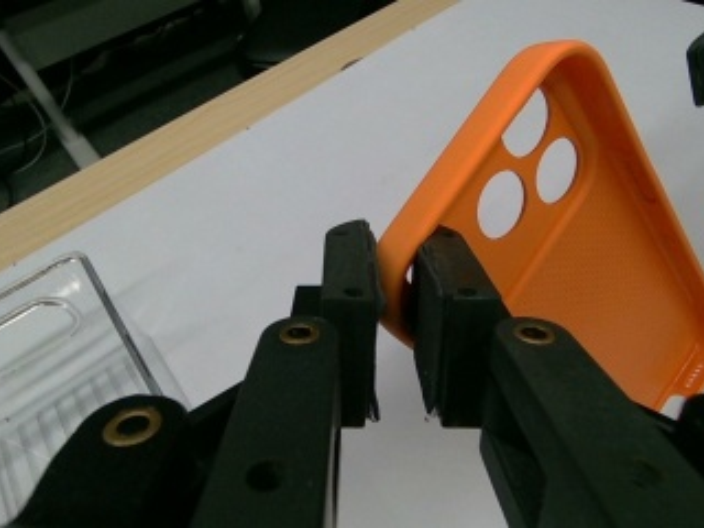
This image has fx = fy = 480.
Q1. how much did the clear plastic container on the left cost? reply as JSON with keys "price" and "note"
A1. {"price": null, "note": "can't tell the price from a photo"}

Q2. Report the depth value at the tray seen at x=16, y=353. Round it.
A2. Roughly 28 centimetres

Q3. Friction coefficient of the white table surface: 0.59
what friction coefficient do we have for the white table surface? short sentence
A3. The white table surface's friction coefficient is 0.59.

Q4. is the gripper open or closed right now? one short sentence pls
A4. It's closed, with its fingers pinching an edge of the orange object.

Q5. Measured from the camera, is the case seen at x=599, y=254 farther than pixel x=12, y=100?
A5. Nope

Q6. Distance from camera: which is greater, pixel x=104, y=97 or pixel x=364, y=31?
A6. Pixel x=104, y=97

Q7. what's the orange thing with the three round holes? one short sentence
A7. It's a phone case.

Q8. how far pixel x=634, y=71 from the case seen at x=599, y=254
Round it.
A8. Roughly 36 centimetres

